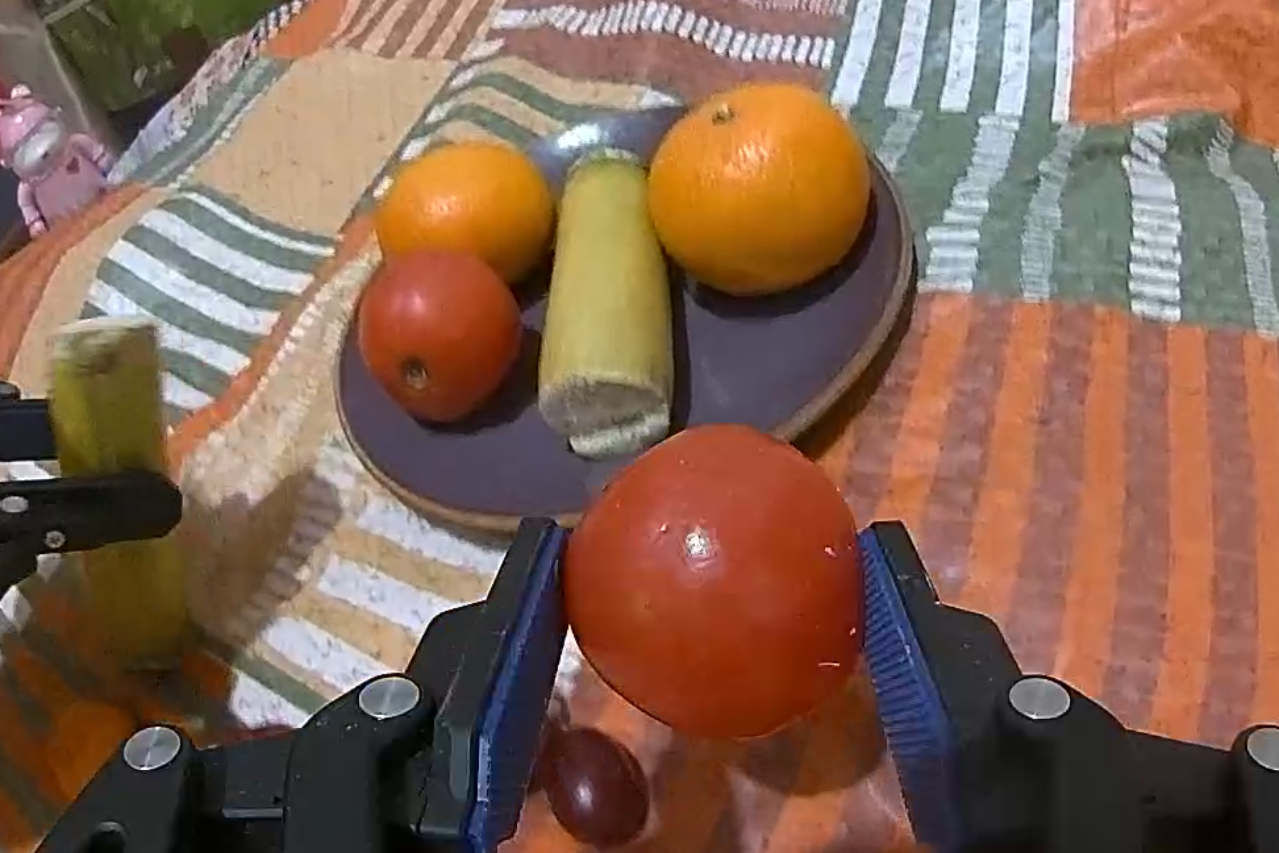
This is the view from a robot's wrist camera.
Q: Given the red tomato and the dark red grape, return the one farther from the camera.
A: dark red grape
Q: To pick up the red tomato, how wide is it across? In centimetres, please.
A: 4.3
